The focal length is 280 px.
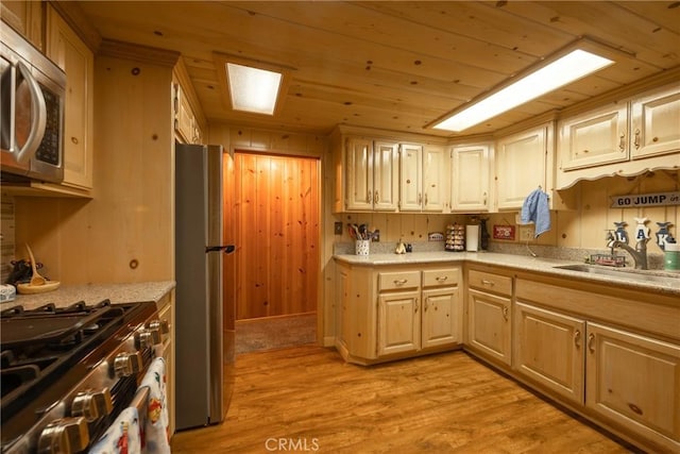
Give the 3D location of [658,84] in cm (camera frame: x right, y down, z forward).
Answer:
(194, -87, 173)

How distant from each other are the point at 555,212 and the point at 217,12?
2.88 m

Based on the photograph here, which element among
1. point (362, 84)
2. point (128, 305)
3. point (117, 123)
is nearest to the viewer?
point (128, 305)

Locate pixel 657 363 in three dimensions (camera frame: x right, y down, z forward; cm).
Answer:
(160, 69, 143)

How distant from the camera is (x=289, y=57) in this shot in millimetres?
1589

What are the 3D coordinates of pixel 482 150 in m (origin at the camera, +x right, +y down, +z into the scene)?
(1.46, -0.78, 2.90)

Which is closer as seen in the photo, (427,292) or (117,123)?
(117,123)

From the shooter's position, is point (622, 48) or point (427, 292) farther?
point (427, 292)

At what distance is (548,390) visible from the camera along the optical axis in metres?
1.99

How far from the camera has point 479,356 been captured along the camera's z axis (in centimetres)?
258

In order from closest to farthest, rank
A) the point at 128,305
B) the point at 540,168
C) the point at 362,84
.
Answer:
1. the point at 128,305
2. the point at 362,84
3. the point at 540,168

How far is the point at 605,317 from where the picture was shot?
162 cm

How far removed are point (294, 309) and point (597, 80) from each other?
3689 mm

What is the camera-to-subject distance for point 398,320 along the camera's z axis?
249cm

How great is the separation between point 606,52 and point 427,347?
236 centimetres

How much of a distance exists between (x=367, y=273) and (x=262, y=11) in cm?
187

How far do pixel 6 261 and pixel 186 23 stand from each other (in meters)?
1.35

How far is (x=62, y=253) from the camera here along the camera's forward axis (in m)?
1.41

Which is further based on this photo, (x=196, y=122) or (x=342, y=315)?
(x=342, y=315)

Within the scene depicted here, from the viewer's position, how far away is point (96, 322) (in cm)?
90

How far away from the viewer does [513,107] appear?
2195mm

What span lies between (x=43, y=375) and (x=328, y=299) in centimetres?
240

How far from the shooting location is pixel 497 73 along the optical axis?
68.4 inches
